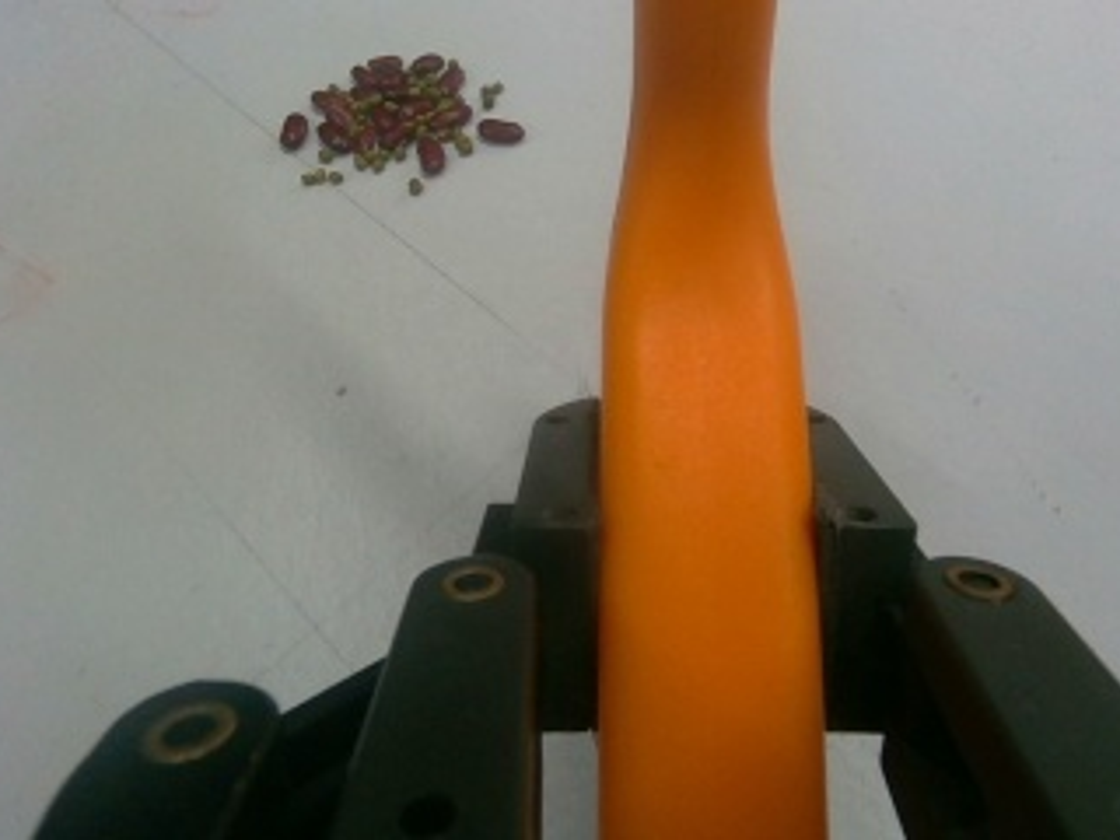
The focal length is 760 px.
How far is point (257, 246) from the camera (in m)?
0.243
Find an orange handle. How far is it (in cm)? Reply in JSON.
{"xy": [712, 677], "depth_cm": 7.3}
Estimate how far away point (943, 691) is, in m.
0.062
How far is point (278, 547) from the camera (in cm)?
19.3
